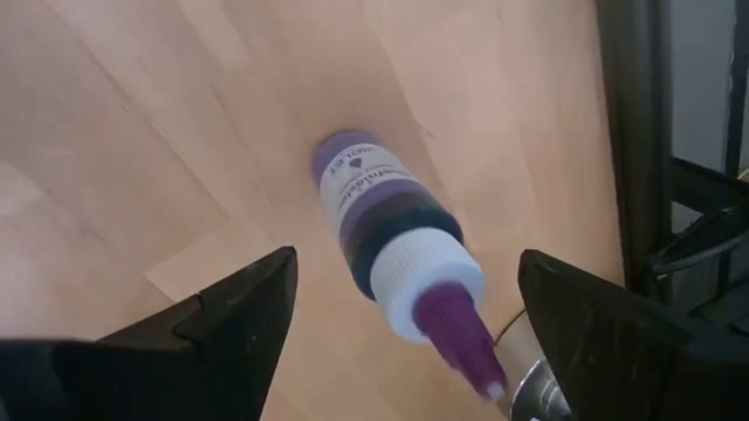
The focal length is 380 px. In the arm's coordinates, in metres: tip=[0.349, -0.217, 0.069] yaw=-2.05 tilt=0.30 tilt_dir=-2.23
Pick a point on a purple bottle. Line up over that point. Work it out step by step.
Purple bottle: at (417, 274)
Going straight down, the gripper lands at: (411, 276)
Gap right in the picture ≈ -0.005 m
Gap up in the picture ≈ 0.012 m
Picture right, in the arm's axes = (cos(yaw), sin(yaw)) = (cos(-2.05), sin(-2.05)) = (-0.461, -0.887)
Picture up, in the arm's axes = (-sin(yaw), cos(yaw)) = (0.887, -0.461)
Move = gap right × picture right + gap up × picture up = -0.005 × (-0.461, -0.887) + 0.012 × (0.887, -0.461) = (0.013, -0.001) m
Goal = tip + move = (0.349, -0.217) + (0.013, -0.001) = (0.362, -0.218) m
Length of the move = √(0.013² + (-0.001)²) = 0.013 m
Already lined up (within 0.02 m)? 0.013 < 0.02, so yes
